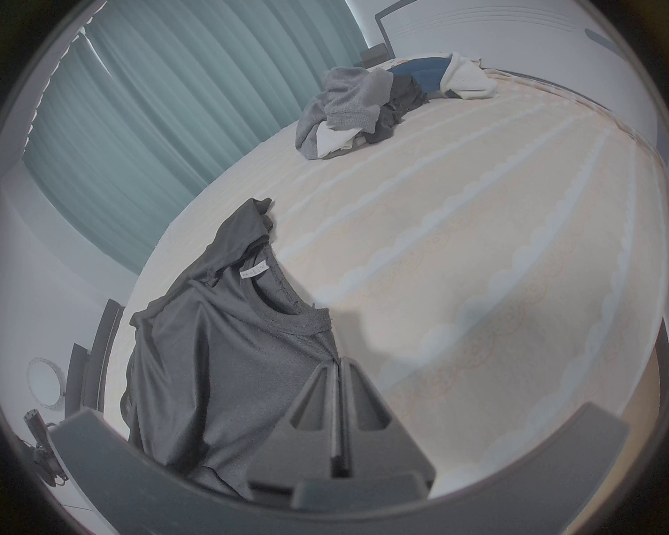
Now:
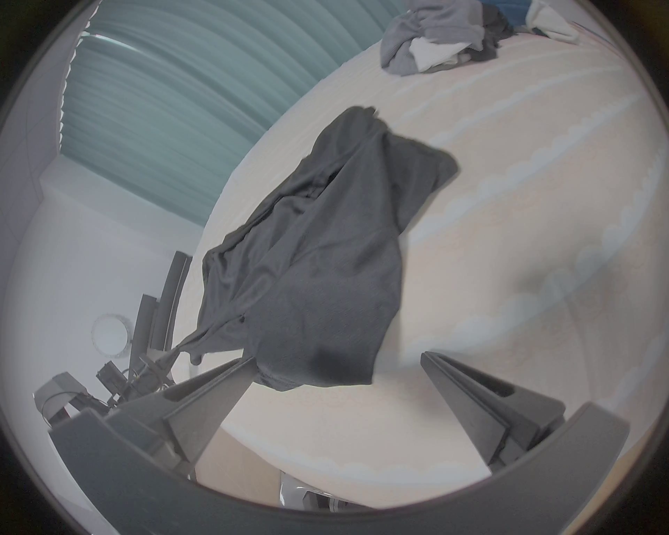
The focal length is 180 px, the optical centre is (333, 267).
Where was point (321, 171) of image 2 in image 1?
[212, 265]
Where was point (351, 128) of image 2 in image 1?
[240, 226]
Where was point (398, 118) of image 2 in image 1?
[285, 213]
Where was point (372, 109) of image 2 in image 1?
[269, 200]
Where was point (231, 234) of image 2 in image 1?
[154, 302]
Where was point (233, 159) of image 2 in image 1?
[175, 208]
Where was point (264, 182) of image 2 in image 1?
[187, 252]
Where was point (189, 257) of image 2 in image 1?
[121, 307]
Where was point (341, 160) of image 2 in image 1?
[228, 258]
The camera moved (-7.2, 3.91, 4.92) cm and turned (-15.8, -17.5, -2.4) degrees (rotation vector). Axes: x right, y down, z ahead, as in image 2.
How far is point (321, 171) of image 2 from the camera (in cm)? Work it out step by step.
Same point in image 1: (212, 265)
Lens distortion: too large to triangulate
Estimated depth ~ 19.1 cm
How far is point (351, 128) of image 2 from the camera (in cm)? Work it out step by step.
Same point in image 1: (240, 226)
Lens distortion: too large to triangulate
Estimated depth ~ 17.7 cm
